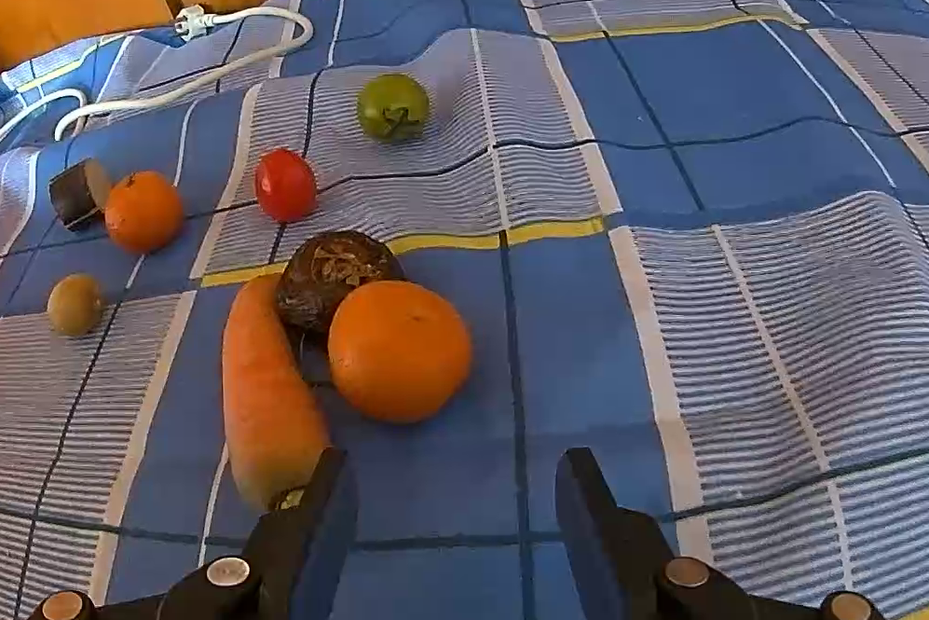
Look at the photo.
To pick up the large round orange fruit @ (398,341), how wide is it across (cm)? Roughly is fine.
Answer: Around 4 cm
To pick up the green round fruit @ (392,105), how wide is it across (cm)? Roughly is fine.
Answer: Around 3 cm
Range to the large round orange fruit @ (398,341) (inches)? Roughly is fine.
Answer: Around 6 in
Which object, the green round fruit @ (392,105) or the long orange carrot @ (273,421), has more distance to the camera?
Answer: The green round fruit
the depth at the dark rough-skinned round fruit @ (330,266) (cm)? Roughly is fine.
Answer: Around 18 cm
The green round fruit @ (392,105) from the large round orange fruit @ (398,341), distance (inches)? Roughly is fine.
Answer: Around 5 in
